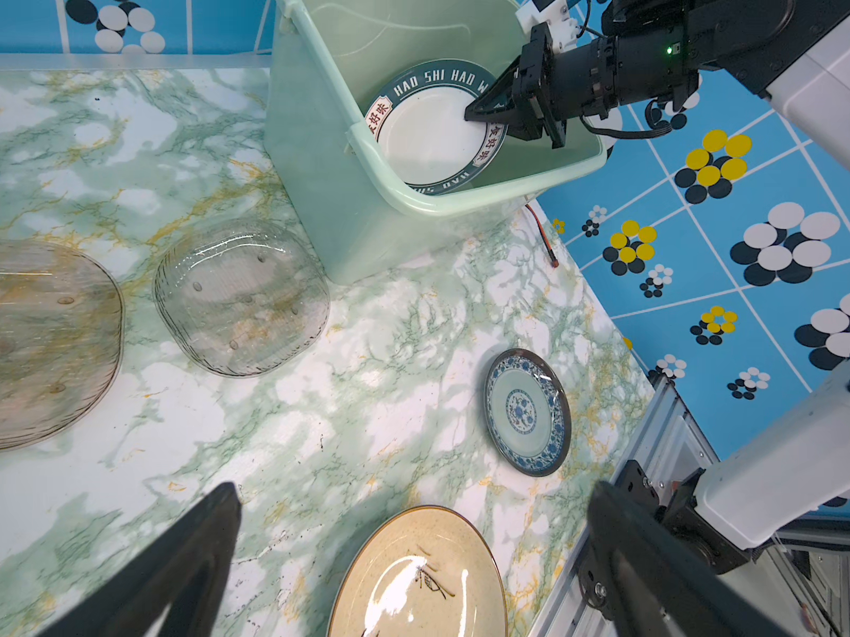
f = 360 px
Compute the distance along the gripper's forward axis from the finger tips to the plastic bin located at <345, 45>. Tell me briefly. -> 39.2 centimetres ahead.
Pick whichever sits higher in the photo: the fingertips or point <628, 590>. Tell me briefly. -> The fingertips are higher in the photo.
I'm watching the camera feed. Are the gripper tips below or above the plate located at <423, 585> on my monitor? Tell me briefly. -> The gripper tips appear above the plate located at <423, 585> in the image.
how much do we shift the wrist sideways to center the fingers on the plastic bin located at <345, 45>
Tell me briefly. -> It's 6.5 centimetres to the left.
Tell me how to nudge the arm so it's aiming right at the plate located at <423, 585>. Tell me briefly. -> Roughly 1.6 centimetres to the right and 29.8 centimetres down.
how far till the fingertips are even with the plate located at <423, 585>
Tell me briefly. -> Around 12.8 centimetres to go.
